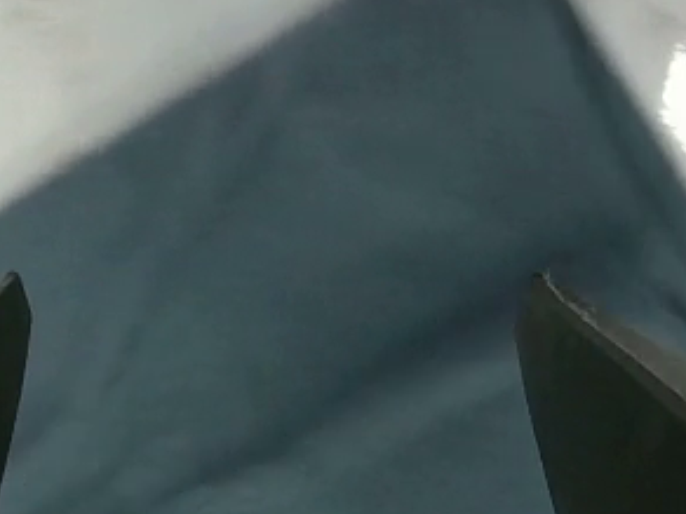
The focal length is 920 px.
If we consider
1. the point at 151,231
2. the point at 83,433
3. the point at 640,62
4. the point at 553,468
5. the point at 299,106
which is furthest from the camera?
the point at 83,433

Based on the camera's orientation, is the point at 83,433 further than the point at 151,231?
Yes

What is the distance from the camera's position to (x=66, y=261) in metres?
0.288

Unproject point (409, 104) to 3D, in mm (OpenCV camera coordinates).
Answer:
(18, -42, 249)

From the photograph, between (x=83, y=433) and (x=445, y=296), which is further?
(x=83, y=433)

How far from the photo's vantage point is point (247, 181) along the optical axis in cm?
26.7

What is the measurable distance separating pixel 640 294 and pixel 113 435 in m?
0.170

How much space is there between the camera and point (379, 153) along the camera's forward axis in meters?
0.255

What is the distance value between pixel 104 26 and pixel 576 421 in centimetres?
19.2

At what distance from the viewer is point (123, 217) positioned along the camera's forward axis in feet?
0.917

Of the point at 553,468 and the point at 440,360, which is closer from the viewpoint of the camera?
the point at 553,468

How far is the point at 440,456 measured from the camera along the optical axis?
0.280 metres

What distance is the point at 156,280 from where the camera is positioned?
11.17 inches

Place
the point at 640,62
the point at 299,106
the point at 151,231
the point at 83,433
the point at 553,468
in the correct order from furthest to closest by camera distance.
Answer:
the point at 83,433 > the point at 151,231 > the point at 299,106 > the point at 640,62 > the point at 553,468

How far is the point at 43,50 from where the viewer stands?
0.269 meters

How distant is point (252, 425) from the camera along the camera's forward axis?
0.290 meters

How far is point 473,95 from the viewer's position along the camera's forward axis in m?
0.244

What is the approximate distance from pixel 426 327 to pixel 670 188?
76 millimetres

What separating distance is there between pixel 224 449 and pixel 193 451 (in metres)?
0.011

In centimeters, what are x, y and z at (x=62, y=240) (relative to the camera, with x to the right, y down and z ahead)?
(-8.9, -0.5, 28.7)

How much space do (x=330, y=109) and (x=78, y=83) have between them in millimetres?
78

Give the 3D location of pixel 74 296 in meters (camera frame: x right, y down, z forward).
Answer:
(-0.086, 0.013, 0.292)

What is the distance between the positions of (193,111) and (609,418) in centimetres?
17.9
